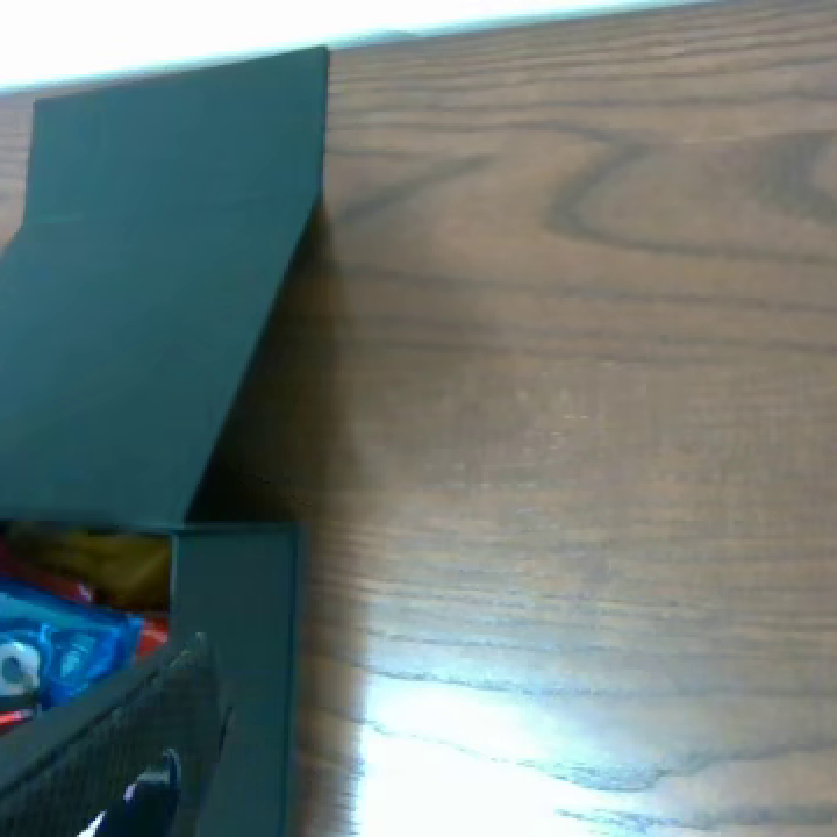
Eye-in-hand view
Input: To tow the lid at (56,421) further from the centre of the photo, which side of it should the rope be tied to, left or right?
Output: left
Input: Would moving the gripper right in the camera's view bring it closer to the lid at (56,421)?
Output: no
